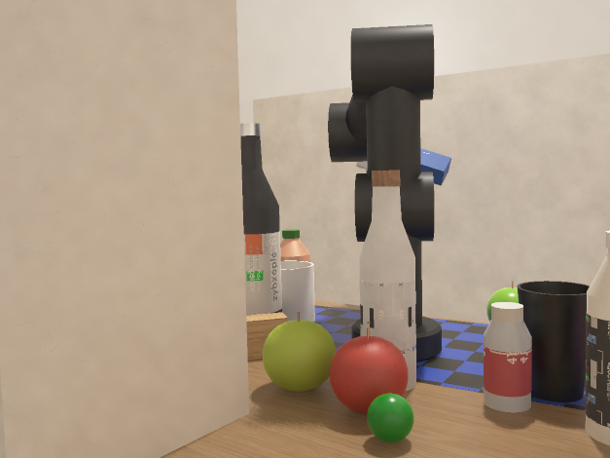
The camera's distance to the bottle near (389, 273) is greater than its distance to the spot at pixel (607, 342) by 5 inches.
The camera's distance to the spot at pixel (475, 352) is greater than its distance to the cup near (556, 337) by 7 inches.
The camera's distance to the spot at pixel (463, 235) is greater than its distance to the spot at pixel (87, 258) by 33 inches.
The camera's distance to the spot at pixel (450, 138) is greater than its distance to the ball near (390, 417) by 30 inches.
